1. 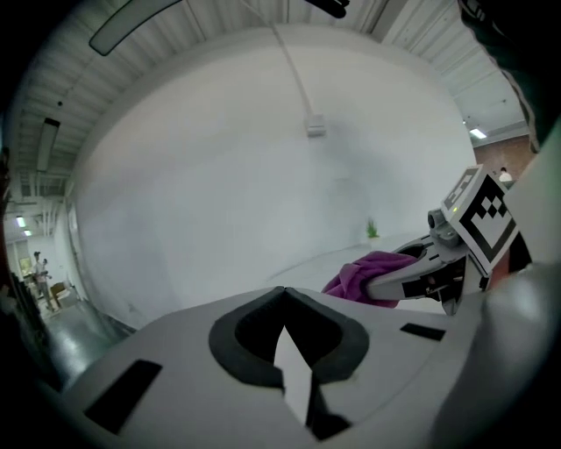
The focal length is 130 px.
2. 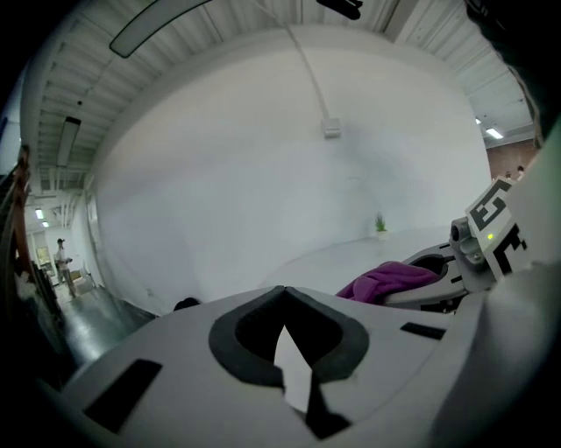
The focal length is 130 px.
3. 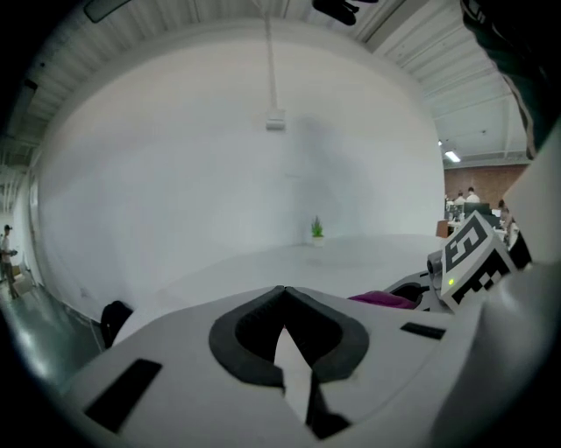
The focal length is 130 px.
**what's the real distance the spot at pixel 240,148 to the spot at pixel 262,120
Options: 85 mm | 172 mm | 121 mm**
172 mm

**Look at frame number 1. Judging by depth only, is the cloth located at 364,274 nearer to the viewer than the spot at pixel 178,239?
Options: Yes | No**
Yes

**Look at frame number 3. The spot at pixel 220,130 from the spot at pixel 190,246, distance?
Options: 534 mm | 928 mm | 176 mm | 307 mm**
534 mm

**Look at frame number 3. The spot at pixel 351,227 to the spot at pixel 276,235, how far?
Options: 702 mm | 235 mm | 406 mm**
406 mm

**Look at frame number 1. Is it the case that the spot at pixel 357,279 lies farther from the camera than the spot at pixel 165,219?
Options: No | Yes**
No

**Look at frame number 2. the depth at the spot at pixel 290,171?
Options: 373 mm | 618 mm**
618 mm

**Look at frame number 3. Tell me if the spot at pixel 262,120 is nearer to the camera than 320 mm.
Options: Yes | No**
No

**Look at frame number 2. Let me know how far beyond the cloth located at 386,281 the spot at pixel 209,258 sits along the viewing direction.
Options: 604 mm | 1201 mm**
604 mm

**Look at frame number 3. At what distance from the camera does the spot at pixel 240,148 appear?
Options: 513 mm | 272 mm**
513 mm

